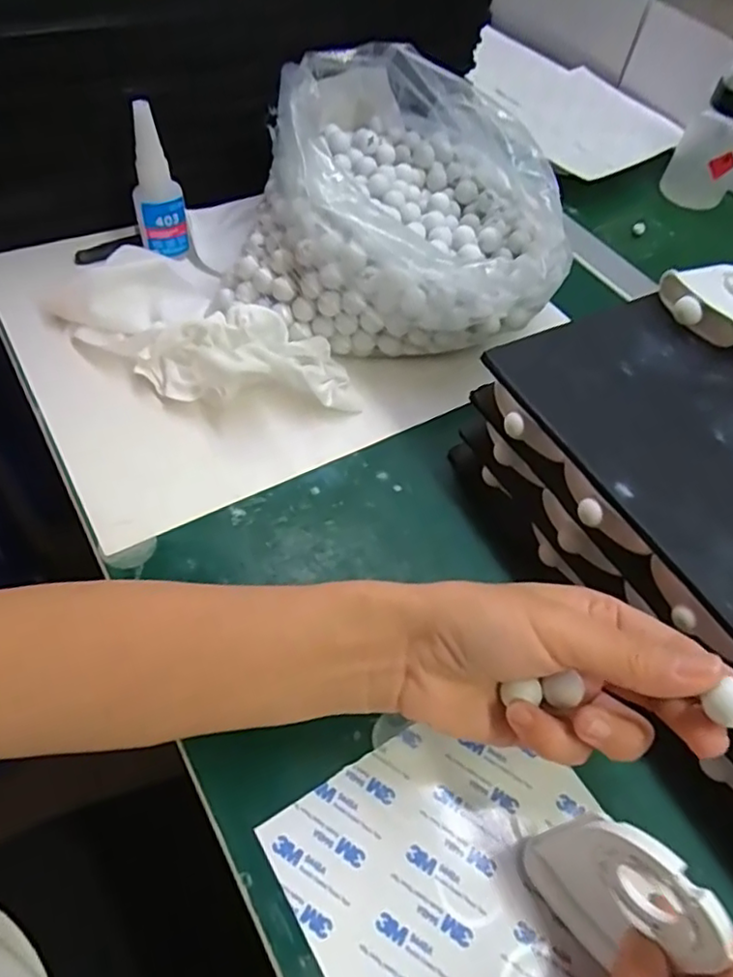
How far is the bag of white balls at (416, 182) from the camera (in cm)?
44.8
